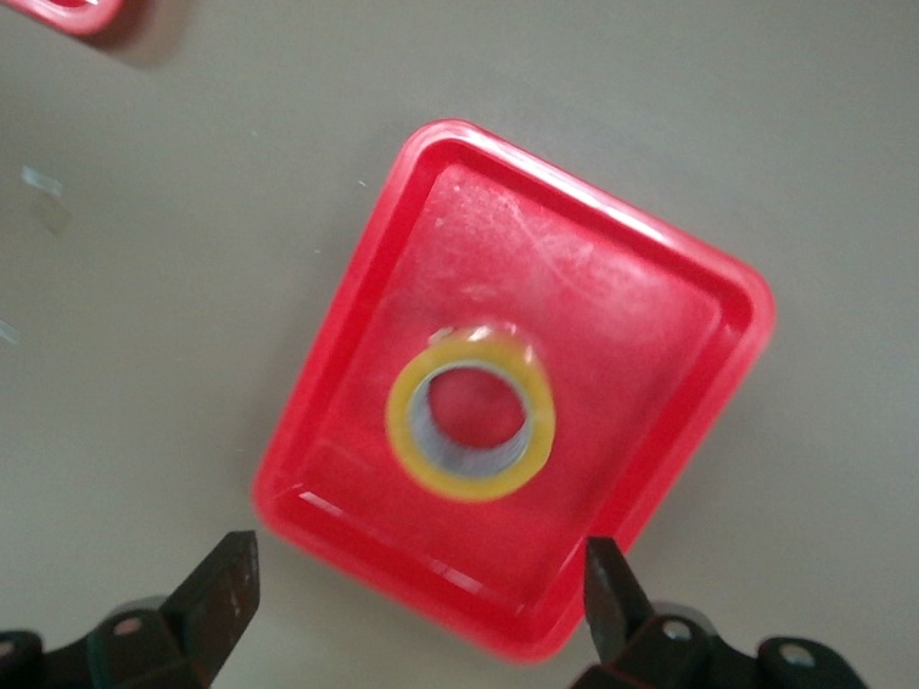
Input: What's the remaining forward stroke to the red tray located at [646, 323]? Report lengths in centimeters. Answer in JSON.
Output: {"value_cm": 22.7}
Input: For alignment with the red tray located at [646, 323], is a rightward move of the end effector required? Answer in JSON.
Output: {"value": true}
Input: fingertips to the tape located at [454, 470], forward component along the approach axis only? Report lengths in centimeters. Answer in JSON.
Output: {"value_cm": 21.6}
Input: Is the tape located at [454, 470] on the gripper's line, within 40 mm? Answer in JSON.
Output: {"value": false}
